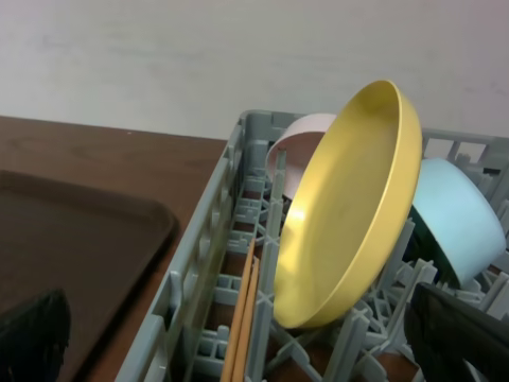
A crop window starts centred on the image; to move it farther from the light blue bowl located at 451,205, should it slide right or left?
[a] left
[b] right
a
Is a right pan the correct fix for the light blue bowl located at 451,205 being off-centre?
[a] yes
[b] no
a
